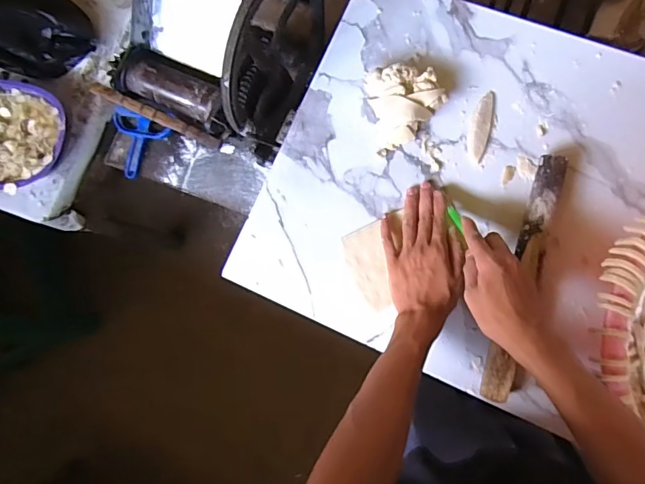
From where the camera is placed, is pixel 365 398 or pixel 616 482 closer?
pixel 616 482

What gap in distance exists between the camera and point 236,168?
0.91 metres

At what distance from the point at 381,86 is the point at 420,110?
6.3cm

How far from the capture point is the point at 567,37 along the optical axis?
0.59m

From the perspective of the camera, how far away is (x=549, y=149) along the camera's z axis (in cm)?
57.1

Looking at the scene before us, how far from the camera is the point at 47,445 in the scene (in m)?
1.46

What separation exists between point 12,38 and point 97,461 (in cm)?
125.2

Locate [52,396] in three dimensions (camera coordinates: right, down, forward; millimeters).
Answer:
(-795, 453, 1485)

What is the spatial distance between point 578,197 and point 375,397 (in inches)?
14.36

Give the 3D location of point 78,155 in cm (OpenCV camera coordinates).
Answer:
(-51.4, -19.0, 101.7)

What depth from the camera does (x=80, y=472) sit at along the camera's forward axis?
1516 millimetres

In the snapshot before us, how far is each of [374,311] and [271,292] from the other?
0.14 m

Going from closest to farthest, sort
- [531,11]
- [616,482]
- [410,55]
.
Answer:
[616,482] < [410,55] < [531,11]

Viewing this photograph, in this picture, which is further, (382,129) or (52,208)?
(52,208)

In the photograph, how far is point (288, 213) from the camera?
0.64m

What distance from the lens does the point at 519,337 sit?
17.08 inches

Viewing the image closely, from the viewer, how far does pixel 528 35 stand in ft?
1.96

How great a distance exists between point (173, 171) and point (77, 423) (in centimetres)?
101.3

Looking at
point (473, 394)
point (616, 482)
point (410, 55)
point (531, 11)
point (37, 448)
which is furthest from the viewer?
point (37, 448)

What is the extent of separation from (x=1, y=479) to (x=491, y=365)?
4.646ft

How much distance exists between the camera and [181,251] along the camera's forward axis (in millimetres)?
1570

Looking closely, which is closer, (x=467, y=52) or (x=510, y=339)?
(x=510, y=339)

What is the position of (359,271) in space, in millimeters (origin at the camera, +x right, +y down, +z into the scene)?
(52, 38, 607)
